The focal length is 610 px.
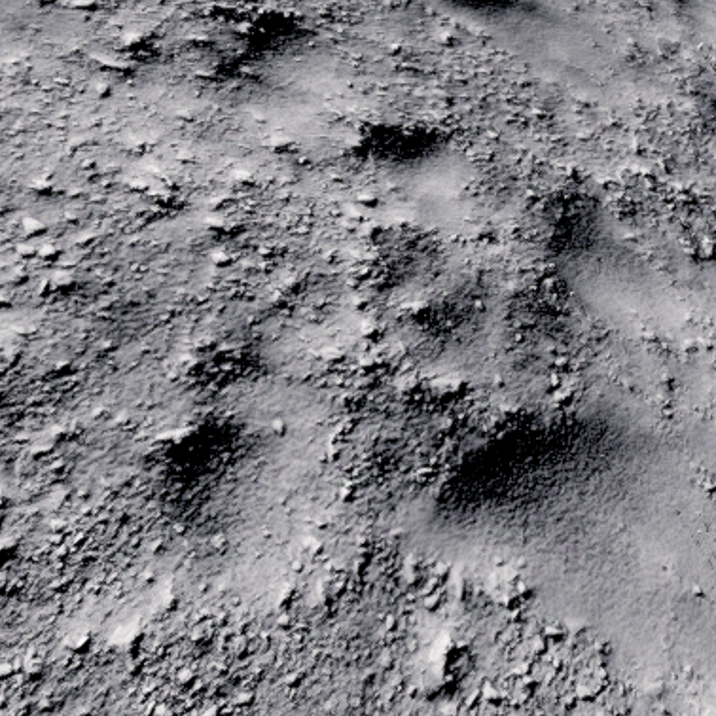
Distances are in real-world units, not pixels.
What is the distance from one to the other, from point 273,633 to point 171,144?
221 cm

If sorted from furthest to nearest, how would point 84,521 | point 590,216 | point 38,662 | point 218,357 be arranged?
1. point 590,216
2. point 218,357
3. point 84,521
4. point 38,662

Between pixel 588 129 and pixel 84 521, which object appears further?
pixel 588 129

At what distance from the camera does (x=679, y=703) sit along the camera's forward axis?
2354 mm

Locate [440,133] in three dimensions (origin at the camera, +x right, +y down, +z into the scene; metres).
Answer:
(0.48, -1.36, 3.80)

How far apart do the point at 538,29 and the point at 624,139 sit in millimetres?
1280

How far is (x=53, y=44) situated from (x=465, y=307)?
2404 millimetres

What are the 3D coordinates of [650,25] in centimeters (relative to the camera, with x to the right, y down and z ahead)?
(282, -323, 634)

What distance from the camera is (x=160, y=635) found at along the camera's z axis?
1745 mm

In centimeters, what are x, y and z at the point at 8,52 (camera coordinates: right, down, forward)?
(-166, -144, 278)

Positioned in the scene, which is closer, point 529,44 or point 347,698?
point 347,698

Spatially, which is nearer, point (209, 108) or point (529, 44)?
point (209, 108)

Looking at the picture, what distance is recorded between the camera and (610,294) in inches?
141

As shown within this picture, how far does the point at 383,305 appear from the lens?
283cm

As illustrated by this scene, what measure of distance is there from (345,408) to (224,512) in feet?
2.20

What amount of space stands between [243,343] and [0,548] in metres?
1.12

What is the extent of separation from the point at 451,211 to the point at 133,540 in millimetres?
2416

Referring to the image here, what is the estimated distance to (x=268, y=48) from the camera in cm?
356

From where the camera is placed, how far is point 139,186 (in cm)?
263

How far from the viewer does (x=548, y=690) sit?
2.17 metres

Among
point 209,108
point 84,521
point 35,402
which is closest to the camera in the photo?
point 84,521

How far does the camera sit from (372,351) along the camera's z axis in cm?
266

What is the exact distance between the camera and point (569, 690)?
2.20 m
